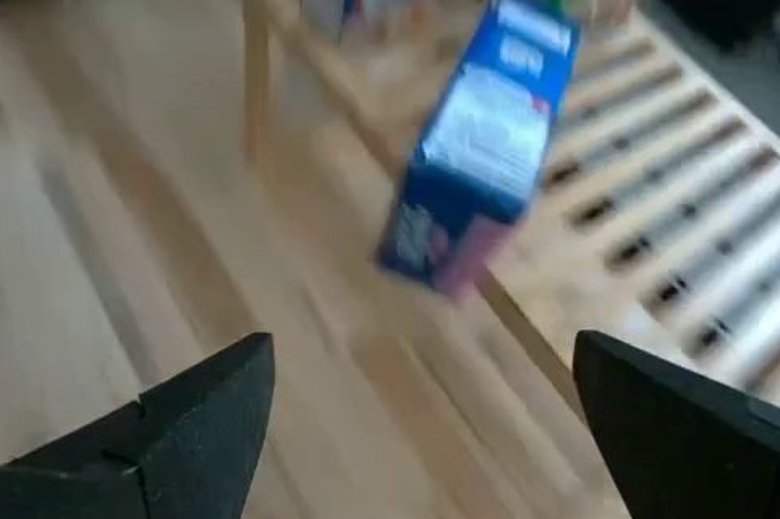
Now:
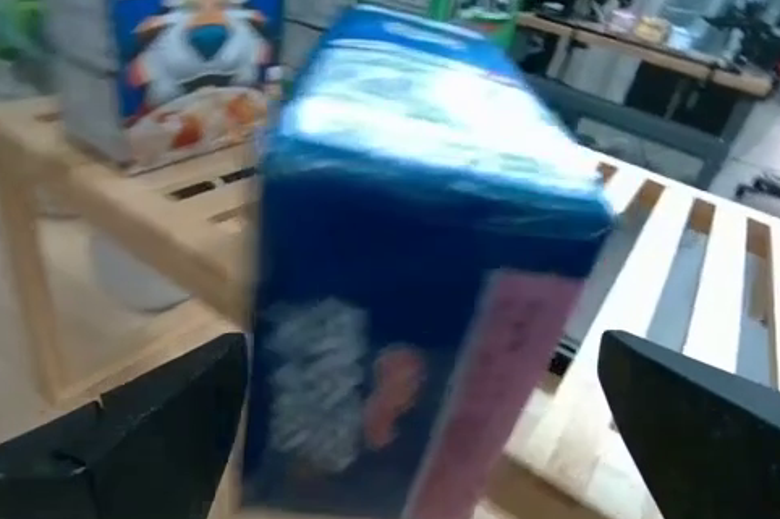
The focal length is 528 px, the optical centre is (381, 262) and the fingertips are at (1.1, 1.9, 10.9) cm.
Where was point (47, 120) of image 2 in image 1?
[295, 1]
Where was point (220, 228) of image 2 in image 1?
[389, 109]
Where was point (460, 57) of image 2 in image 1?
[532, 85]
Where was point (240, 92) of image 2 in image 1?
[422, 5]
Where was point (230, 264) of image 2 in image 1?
[390, 137]
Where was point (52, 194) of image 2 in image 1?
[290, 52]
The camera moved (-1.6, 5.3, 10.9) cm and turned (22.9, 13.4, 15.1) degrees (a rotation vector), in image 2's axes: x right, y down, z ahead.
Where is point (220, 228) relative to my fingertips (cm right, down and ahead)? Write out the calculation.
Match in image 1: (389, 109)
Lens distortion: small
Corrected for the turn = (389, 109) rotated by (-22.9, -13.4, -15.1) degrees = (253, 341)
Shift in y = 341 - 228 = 113 px
Pixels from centre = 341 - 262 = 79 px
Depth = (focal length * move down - pixels from centre * move ahead) / shift = (528 * 5.3 - 79 * 10.9) / 113 = (2798.4 - 861.1) / 113 = 1937.3 / 113 = 17.1 cm
Right of the camera = (x - centre x) * depth / focal length = (220 - 381) * 17.1 / 528 = -5.2 cm
Down from the camera = (y - centre y) * depth / focal length = (228 - 262) * 17.1 / 528 = -1.1 cm
From the fingertips = (right, down, depth) - fingertips = (-5.2, -1.1, 17.1) - (1.1, 1.9, 10.9) = (-6.3, -3.0, 6.2) cm
If I closed now, would that point be between the fingertips? no
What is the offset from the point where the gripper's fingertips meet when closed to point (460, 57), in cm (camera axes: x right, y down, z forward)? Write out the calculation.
Match in image 1: (532, 85)
Lens distortion: small
Corrected for the turn = (532, 85) rotated by (-22.9, -13.4, -15.1) degrees = (380, 288)
Shift in y = 288 - 57 = 231 px
Pixels from centre = 288 - 262 = 26 px
Depth = (focal length * move down - pixels from centre * move ahead) / shift = (528 * 5.3 - 26 * 10.9) / 231 = (2798.4 - 283.4) / 231 = 2515 / 231 = 10.9 cm
Right of the camera = (x - centre x) * depth / focal length = (460 - 381) * 10.9 / 528 = 1.6 cm
Down from the camera = (y - centre y) * depth / focal length = (57 - 262) * 10.9 / 528 = -4.2 cm
From the fingertips = (right, down, depth) - fingertips = (1.6, -4.2, 10.9) - (1.1, 1.9, 10.9) = (0.5, -6.1, 0.0) cm
If I closed now, would that point be between the fingertips? no
